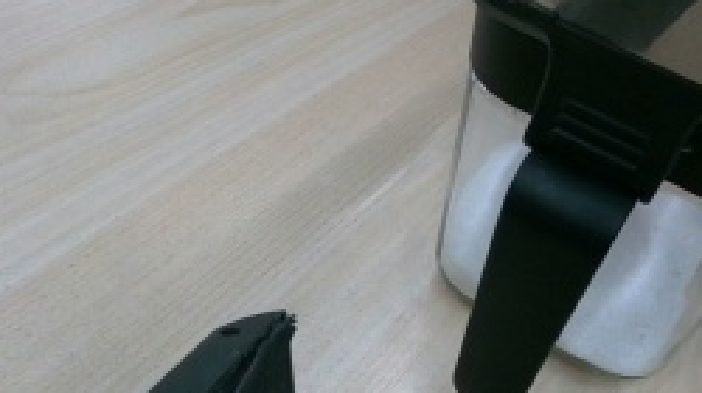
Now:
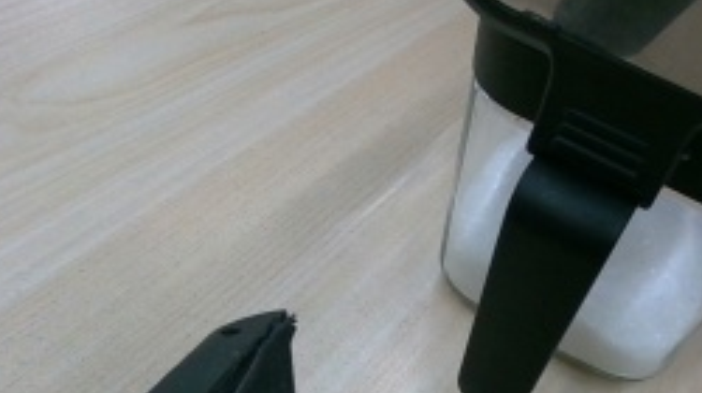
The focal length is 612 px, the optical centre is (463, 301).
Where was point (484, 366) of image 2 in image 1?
[480, 363]
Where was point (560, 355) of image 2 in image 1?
[557, 352]
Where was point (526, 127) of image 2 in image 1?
[524, 120]
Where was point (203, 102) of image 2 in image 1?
[197, 95]
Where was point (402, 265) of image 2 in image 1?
[398, 260]
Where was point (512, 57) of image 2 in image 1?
[510, 47]
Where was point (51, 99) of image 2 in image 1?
[42, 91]
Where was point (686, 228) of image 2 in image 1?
[686, 224]
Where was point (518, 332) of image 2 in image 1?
[514, 329]
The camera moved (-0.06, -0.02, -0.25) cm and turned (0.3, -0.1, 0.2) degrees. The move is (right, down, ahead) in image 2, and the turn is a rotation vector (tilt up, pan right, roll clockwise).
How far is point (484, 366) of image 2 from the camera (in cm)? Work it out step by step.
Same point in image 1: (480, 363)
Lens distortion: small
With the camera's turn undone = (480, 363) rotated by (-0.3, 0.1, -0.2) degrees = (481, 366)
Parallax in x = 481 - 484 = -3 px, too small to triangulate
Estimated depth ≈ 12.2 cm
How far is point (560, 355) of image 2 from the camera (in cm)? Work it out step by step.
Same point in image 1: (557, 352)
Lens distortion: small
With the camera's turn undone = (557, 352) rotated by (-0.3, 0.1, -0.2) degrees = (558, 355)
Parallax in x = 558 - 560 = -2 px, too small to triangulate
Estimated depth ≈ 16.8 cm
